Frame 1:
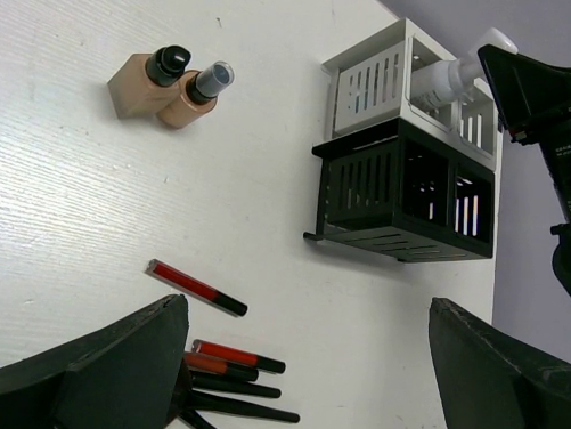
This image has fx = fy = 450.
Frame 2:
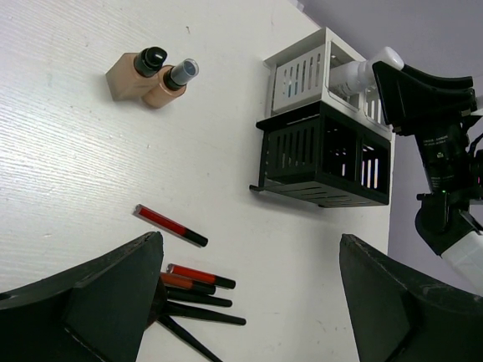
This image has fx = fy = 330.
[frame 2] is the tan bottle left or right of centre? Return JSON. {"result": "left"}
